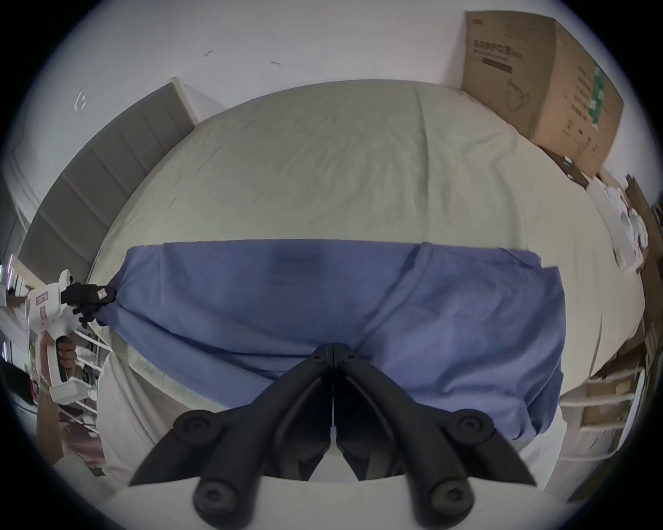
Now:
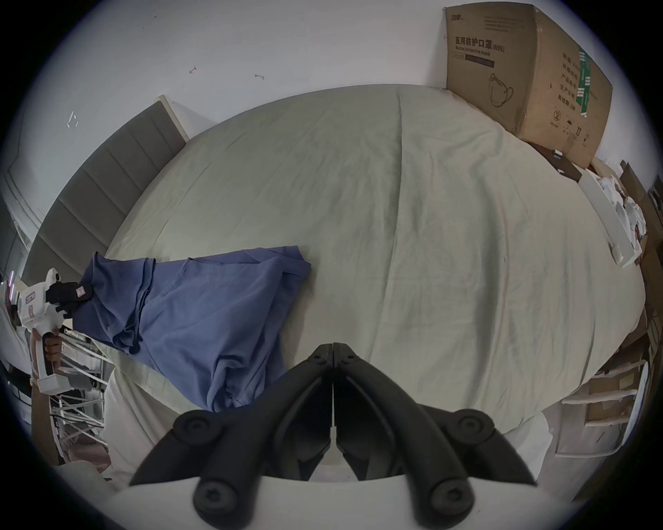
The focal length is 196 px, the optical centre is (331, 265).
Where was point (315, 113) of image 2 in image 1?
[333, 100]
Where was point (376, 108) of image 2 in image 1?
[395, 101]
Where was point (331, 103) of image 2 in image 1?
[349, 93]
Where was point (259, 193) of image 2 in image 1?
[280, 170]
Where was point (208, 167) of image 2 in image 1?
[222, 146]
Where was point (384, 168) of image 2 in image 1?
[410, 155]
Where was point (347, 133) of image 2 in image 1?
[369, 121]
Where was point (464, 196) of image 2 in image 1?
[486, 187]
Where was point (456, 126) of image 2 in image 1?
[474, 124]
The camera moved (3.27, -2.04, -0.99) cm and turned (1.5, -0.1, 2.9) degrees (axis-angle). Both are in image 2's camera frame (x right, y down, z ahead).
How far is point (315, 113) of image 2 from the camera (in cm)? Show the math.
Same point in image 1: (333, 100)
Lens distortion: too large to triangulate
Estimated depth ≈ 48.2 cm
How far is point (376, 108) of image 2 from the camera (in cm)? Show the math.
Same point in image 1: (395, 101)
Lens distortion: too large to triangulate
Estimated depth ≈ 43.3 cm
